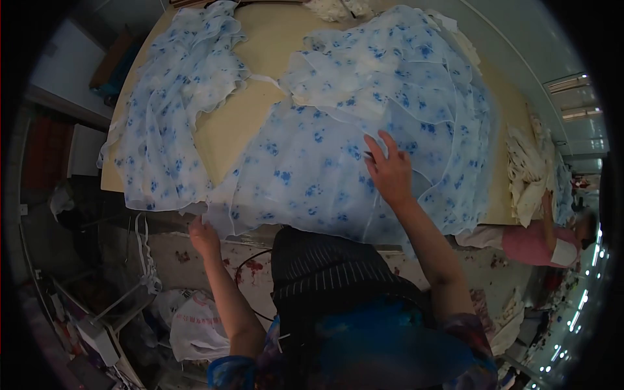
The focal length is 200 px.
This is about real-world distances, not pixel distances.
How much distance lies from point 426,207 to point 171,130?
80.2cm

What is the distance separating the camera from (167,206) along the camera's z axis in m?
0.519

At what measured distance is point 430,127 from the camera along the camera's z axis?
1.380 feet

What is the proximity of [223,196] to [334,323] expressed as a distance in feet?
1.540

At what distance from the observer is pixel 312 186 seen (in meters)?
0.498

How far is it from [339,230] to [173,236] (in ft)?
4.040

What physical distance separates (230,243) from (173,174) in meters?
0.827

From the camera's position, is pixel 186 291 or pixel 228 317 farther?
pixel 186 291

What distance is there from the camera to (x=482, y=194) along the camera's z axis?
22.76 inches

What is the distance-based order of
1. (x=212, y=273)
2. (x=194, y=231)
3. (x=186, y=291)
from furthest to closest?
(x=186, y=291) > (x=194, y=231) > (x=212, y=273)

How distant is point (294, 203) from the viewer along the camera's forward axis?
51.5 cm

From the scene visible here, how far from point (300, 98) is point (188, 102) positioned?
36.8 centimetres

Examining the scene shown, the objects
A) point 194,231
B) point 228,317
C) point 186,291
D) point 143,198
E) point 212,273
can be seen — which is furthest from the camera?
point 186,291

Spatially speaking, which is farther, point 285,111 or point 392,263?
point 392,263

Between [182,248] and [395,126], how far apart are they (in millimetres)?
1460

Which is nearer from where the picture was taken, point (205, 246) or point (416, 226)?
point (416, 226)

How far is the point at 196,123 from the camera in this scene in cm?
53.0

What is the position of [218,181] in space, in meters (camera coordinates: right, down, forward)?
(-0.263, -0.062, 0.530)

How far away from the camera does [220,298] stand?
0.382m

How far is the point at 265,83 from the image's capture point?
56.6 cm

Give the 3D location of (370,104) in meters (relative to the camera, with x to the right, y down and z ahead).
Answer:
(0.149, -0.241, 0.432)

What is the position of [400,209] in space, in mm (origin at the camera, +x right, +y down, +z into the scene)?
(186, 14, 384)

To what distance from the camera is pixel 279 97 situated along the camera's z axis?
56.7cm
